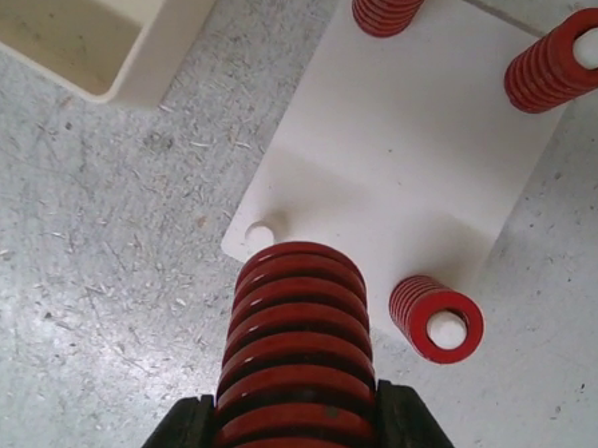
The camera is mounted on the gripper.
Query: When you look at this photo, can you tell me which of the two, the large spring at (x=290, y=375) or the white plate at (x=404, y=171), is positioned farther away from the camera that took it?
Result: white plate
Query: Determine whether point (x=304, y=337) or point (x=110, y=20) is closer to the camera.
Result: point (x=304, y=337)
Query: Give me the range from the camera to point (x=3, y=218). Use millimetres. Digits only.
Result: 270
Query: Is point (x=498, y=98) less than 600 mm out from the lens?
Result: yes
